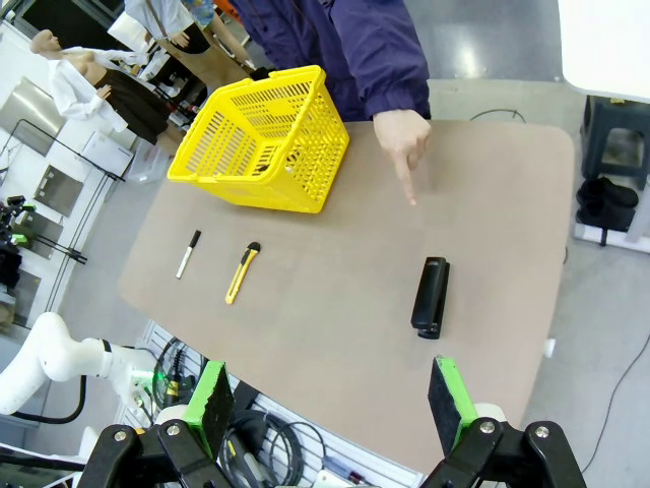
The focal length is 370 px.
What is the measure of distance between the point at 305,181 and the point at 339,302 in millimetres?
224

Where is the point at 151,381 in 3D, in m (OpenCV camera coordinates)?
(-0.530, 0.389, 0.991)

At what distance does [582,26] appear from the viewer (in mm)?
572

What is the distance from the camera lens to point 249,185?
2.107ft

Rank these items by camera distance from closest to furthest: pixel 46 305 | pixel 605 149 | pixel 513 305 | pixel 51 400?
pixel 513 305 → pixel 605 149 → pixel 51 400 → pixel 46 305

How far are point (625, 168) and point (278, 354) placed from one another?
4.805 ft

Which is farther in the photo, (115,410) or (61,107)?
(115,410)

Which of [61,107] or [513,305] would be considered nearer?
[513,305]

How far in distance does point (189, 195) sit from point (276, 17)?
1.866ft

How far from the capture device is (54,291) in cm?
358.8

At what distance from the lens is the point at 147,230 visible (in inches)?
43.79

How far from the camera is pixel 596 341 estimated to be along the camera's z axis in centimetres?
105.9

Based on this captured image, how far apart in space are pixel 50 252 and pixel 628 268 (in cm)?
503.5

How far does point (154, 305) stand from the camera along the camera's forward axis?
36.57 inches

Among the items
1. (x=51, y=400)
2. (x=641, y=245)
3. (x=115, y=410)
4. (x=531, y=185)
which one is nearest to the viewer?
(x=531, y=185)

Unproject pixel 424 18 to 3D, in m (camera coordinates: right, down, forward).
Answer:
(0.704, -1.685, 2.198)

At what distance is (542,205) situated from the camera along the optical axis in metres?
0.50

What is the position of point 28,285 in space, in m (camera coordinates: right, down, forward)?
(-3.481, 0.364, 3.303)

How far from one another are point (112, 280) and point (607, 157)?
3727mm

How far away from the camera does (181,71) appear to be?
2.81 m

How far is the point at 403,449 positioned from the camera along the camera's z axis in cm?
47.6

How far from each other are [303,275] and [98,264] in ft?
11.65

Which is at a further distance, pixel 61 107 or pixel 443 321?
pixel 61 107
